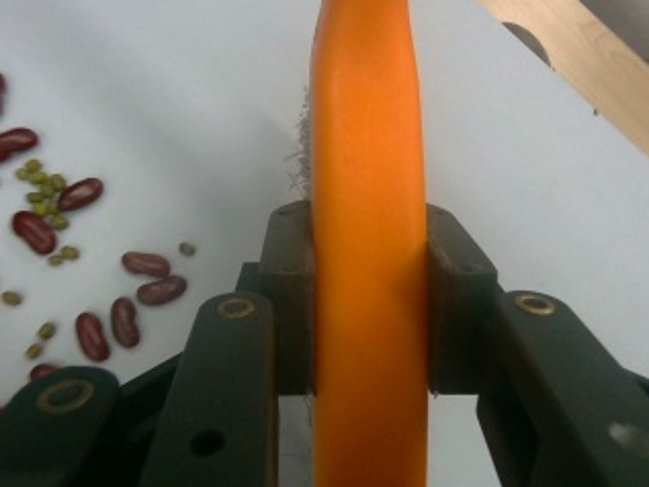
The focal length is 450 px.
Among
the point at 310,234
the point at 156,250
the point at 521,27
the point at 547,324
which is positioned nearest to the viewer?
the point at 547,324

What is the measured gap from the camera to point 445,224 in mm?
91

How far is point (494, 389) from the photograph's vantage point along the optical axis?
2.84 inches

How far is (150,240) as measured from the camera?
6.12 inches

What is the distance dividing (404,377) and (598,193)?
0.700 feet

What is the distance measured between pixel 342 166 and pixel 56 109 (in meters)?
0.131

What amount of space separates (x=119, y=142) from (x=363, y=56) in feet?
0.381

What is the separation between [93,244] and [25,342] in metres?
0.036

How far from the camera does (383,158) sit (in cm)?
7.6

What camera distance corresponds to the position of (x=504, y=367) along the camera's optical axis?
0.068 metres

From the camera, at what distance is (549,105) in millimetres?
242

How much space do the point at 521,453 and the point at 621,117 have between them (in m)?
0.290

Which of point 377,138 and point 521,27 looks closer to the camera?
point 377,138

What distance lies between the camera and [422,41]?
22.4 centimetres

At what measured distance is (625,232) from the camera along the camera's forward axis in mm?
236

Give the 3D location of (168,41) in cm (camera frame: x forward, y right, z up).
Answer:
(17.7, -6.2, 8.1)

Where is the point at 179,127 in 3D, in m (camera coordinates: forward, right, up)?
(0.170, -0.055, 0.044)

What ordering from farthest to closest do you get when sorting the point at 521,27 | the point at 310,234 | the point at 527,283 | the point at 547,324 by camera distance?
the point at 521,27 > the point at 527,283 > the point at 310,234 > the point at 547,324

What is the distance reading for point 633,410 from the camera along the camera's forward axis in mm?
50

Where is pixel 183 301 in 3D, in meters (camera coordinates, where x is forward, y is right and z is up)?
(0.154, -0.049, -0.020)

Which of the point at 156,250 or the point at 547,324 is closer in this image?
the point at 547,324

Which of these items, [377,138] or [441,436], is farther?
[441,436]

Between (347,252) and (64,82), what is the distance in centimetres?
14.1
